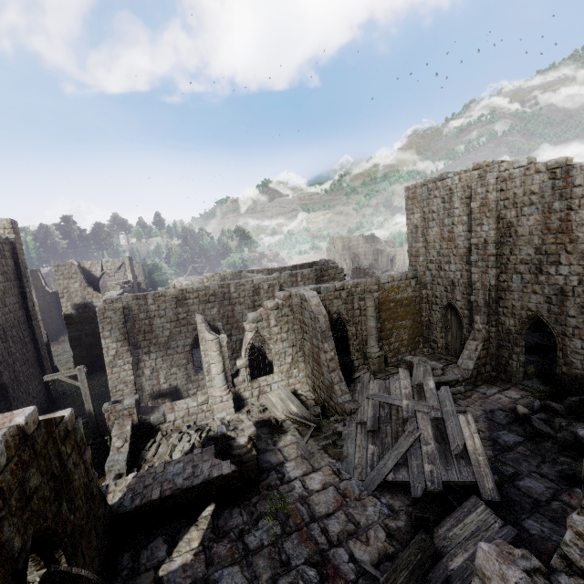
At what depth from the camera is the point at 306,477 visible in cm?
1095

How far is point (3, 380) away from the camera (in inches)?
618

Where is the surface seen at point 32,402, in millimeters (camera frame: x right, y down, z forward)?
(-16406, 7006, 18453)

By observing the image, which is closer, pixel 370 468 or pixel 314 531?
pixel 314 531

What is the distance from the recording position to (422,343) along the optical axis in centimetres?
2141

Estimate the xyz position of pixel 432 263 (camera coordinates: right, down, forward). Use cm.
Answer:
(959, -197, 1998)

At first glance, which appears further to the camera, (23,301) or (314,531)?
(23,301)

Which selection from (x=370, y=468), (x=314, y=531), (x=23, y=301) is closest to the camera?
(x=314, y=531)

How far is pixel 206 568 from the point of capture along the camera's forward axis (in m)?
8.13

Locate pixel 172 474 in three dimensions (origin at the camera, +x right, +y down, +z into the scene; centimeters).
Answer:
(-416, 631, 1012)

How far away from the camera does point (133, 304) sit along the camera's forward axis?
17172mm

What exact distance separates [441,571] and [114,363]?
55.9 ft

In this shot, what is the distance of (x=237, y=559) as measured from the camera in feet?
27.1

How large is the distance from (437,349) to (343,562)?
16.0 metres

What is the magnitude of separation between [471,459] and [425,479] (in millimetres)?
1644

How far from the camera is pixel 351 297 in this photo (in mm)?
18641

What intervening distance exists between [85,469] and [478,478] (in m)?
11.5

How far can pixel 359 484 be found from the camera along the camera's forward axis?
34.1 ft

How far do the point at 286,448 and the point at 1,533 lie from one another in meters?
9.80

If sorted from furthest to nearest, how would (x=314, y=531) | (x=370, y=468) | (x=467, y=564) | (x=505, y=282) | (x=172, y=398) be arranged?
(x=172, y=398), (x=505, y=282), (x=370, y=468), (x=314, y=531), (x=467, y=564)

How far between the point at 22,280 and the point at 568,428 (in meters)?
30.7

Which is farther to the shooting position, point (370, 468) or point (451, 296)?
point (451, 296)

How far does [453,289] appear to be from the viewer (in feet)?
61.4
